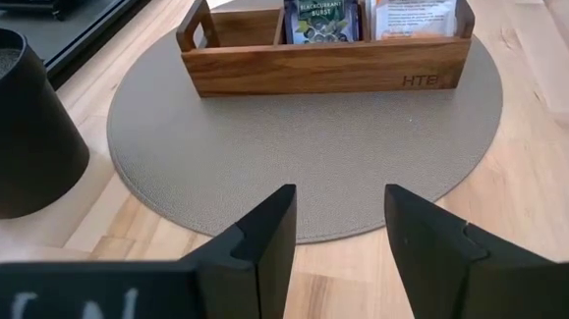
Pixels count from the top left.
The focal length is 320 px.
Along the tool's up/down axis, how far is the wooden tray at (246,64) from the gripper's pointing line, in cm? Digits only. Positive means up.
2.8

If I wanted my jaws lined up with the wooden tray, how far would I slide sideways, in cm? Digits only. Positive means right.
-6.8

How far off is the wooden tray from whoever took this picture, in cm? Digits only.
27.4

